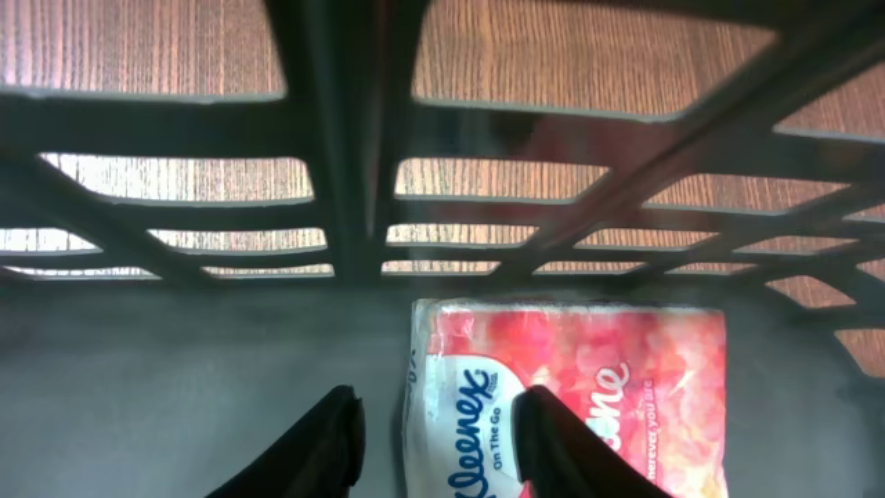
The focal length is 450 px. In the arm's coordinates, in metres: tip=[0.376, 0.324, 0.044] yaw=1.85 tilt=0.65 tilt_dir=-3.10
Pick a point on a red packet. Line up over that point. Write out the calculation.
Red packet: pixel (628, 360)
Spot straight below the gripper: (439, 408)
Gap right in the image ≈ 0.042 m
Gap up in the image ≈ 0.011 m
Image right, in the arm's axes = (cos(yaw), sin(yaw)) = (cos(1.85), sin(1.85)) = (-0.276, 0.961)
Image up, in the arm's axes = (-sin(yaw), cos(yaw)) = (-0.961, -0.276)
Move = gap right × image right + gap up × image up = 0.042 × (-0.276, 0.961) + 0.011 × (-0.961, -0.276) = (-0.022, 0.037) m
New position = tip + move = (0.376, 0.324) + (-0.022, 0.037) = (0.354, 0.361) m
Distance to move = √((-0.022)² + 0.037²) = 0.043 m
Lined up to begin with (within 0.02 m)? 0.043 ≥ 0.02, so no
